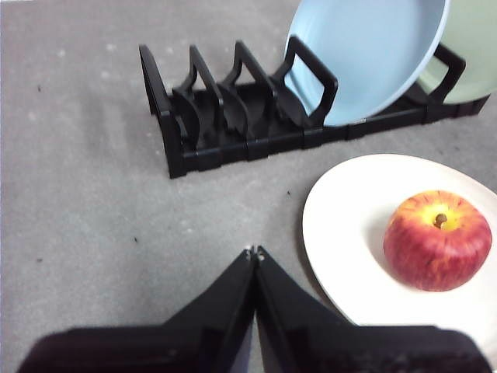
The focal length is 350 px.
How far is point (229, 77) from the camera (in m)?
0.416
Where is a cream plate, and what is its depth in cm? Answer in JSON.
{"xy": [364, 234], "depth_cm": 30.8}
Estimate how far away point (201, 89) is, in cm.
40.9
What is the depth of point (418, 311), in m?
0.265
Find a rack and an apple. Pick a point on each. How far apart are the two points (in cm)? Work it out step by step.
Rack: at (256, 116), depth ≈ 39.0 cm
Apple: at (437, 242), depth ≈ 24.2 cm
Gap across the image ≈ 16.8 cm
Depth gap = 39.0 - 24.2 = 14.8 cm
Straight-line distance = √(gap across the image² + depth gap²) = √(16.8² + 14.8²) = 22.4 cm
